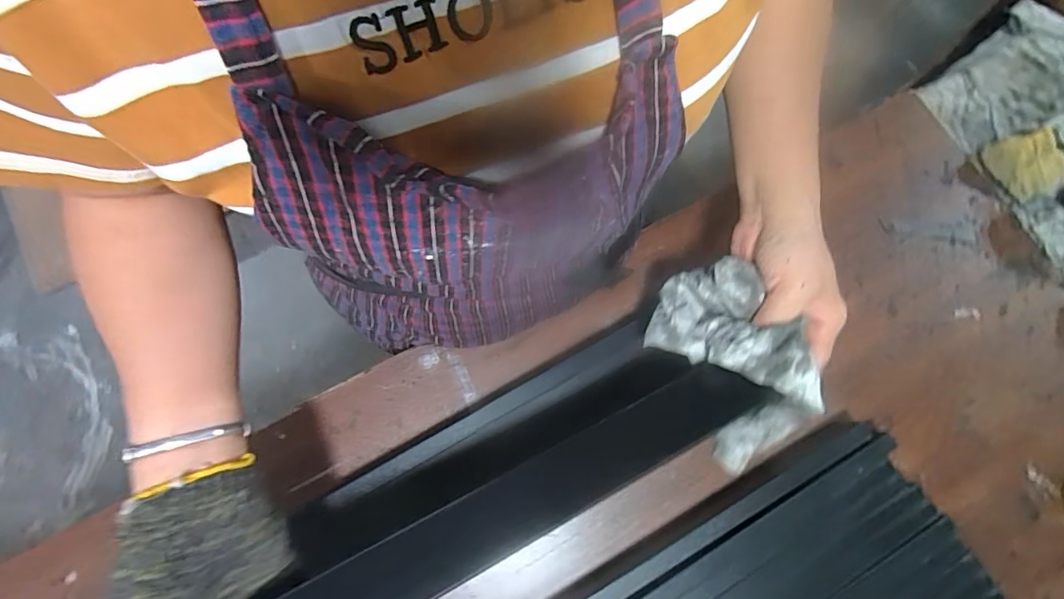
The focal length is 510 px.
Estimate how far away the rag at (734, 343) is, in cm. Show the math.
Opposite edges: (681, 272), (785, 438)
Real size ≈ 14.0 cm
Size in pixels = √((785 - 681)² + (438 - 272)²) = 196 px
Distance = focal length × real size / size in pixels = 510 × 14.0 / 196 = 36.4 cm
